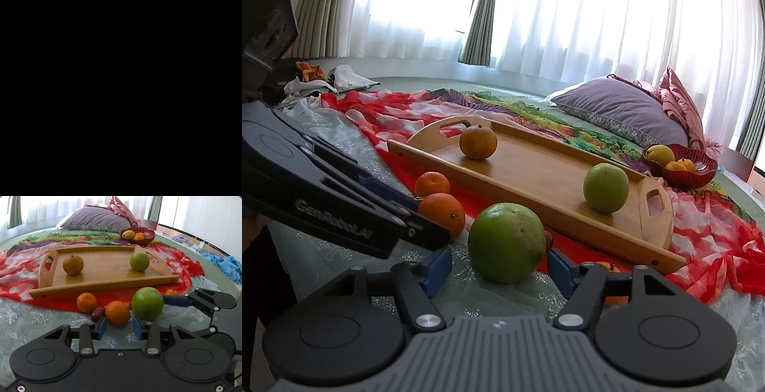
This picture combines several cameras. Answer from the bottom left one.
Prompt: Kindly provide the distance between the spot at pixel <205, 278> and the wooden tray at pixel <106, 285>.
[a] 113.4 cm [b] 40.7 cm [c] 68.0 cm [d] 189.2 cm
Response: b

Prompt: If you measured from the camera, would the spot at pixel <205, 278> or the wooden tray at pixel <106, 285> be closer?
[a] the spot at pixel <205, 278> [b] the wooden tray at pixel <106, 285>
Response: b

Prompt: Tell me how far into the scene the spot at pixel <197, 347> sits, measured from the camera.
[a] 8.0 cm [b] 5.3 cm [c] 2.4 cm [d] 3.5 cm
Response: b

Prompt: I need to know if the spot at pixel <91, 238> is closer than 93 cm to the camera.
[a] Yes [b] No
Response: a

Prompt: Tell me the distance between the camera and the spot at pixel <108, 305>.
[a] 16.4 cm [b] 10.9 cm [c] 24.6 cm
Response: a

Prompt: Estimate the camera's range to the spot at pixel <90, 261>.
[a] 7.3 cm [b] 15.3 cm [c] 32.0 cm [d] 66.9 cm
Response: c

